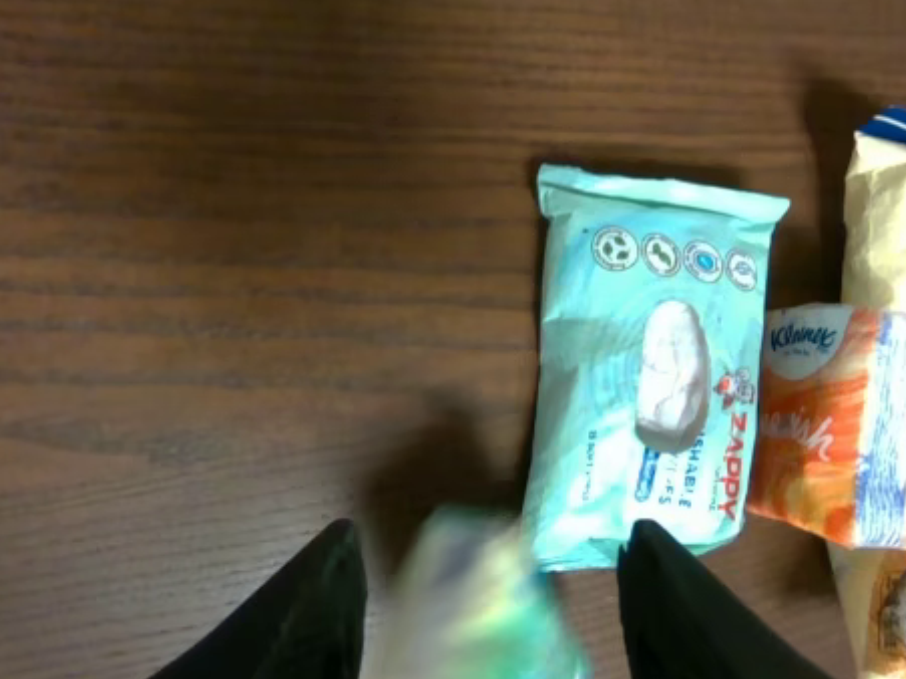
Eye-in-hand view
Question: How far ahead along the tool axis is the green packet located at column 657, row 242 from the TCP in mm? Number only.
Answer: 119

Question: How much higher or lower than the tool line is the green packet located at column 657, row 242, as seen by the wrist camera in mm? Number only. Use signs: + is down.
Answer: -8

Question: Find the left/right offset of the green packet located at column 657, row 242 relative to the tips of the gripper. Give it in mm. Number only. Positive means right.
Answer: 53

